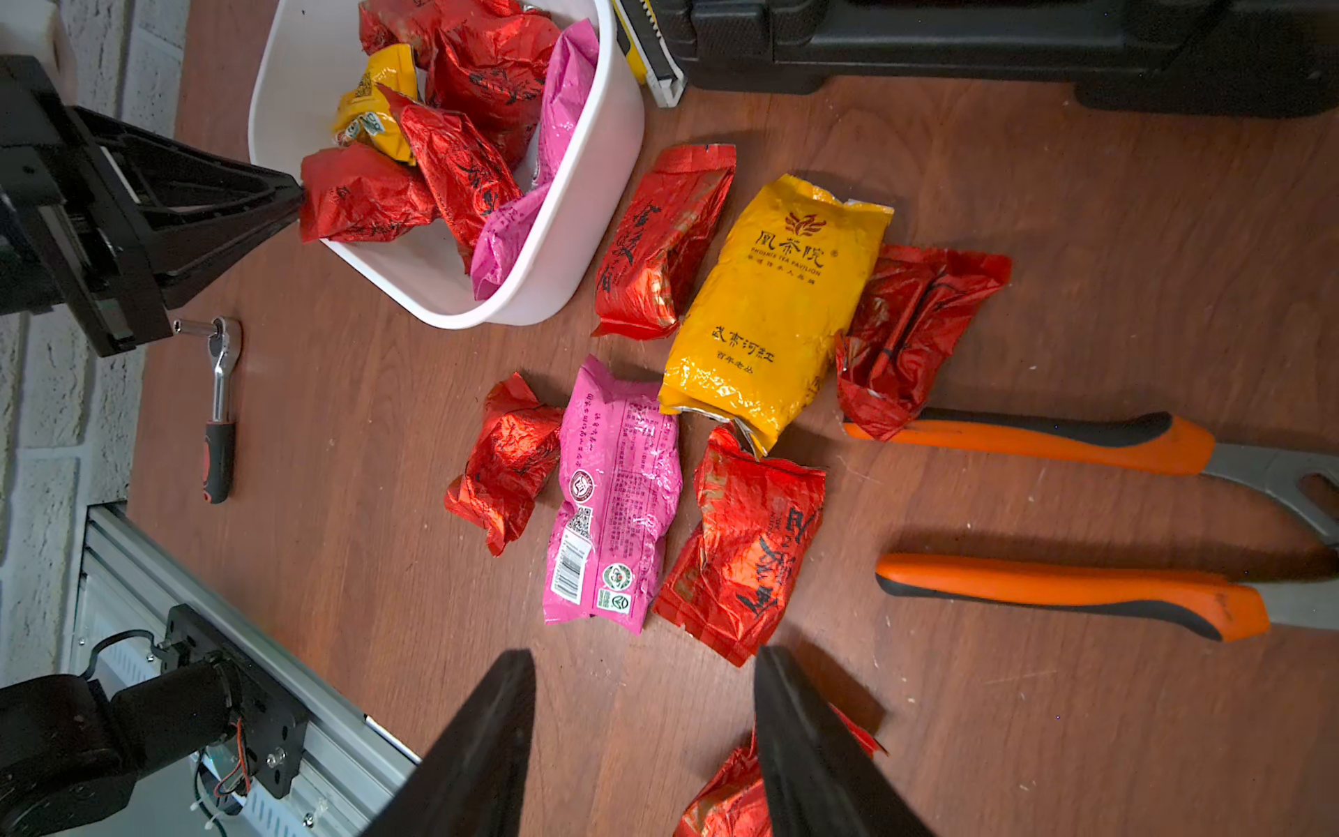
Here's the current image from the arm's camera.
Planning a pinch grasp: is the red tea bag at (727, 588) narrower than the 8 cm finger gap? Yes.
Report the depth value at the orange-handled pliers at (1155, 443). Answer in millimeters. 154 mm.
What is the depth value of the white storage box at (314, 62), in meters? 0.307 m.
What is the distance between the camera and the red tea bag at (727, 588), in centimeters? 20.5 cm.
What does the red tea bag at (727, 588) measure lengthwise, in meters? 0.080 m.
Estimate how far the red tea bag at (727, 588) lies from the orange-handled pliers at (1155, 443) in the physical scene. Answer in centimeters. 15.5 cm.
